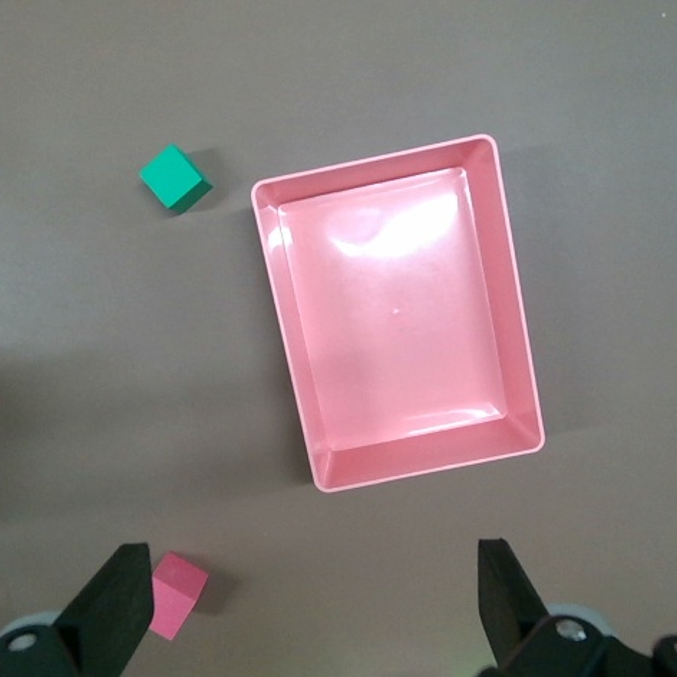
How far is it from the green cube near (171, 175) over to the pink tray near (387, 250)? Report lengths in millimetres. About 248 mm.
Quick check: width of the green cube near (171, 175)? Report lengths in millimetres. About 53 mm.
